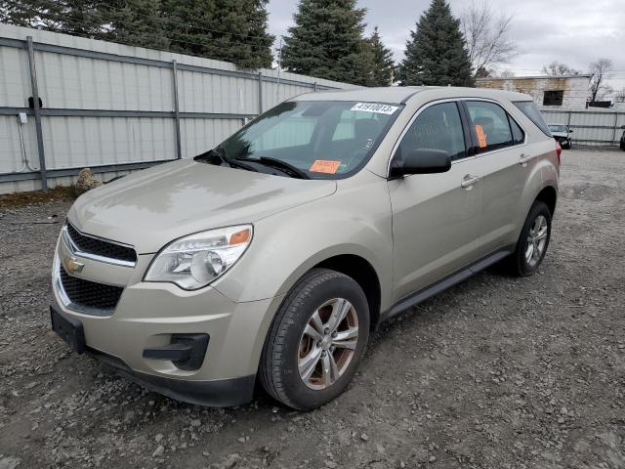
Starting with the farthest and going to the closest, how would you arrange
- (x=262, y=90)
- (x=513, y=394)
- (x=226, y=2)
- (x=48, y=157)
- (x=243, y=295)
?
(x=226, y=2) > (x=262, y=90) > (x=48, y=157) > (x=513, y=394) > (x=243, y=295)

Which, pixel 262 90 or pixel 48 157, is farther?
pixel 262 90

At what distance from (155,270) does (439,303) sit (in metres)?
2.67

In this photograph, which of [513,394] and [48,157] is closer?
[513,394]

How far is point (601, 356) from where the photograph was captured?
3.31 meters

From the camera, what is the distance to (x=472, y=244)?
12.1ft

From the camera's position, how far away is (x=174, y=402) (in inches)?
107

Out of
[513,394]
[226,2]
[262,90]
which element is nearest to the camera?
[513,394]

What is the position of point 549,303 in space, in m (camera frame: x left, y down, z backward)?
(-2.03, 0.59, -4.20)

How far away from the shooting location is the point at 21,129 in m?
7.52

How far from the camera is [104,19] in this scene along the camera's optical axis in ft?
68.8

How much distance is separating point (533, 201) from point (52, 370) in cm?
405

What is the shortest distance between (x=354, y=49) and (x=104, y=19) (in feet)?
41.5

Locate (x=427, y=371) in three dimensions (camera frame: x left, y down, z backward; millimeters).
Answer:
(-721, 862, -3072)

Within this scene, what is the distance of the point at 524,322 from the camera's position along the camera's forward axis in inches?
151

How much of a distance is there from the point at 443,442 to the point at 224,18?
22631mm

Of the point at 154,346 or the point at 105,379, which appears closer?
the point at 154,346

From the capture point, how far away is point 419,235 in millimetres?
3111

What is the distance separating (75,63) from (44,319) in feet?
19.8

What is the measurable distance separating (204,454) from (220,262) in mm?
939

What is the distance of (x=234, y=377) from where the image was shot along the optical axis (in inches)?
88.1

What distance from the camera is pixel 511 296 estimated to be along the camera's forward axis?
14.2ft

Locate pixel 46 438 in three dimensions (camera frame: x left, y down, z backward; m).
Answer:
(1.31, 1.01, -2.41)
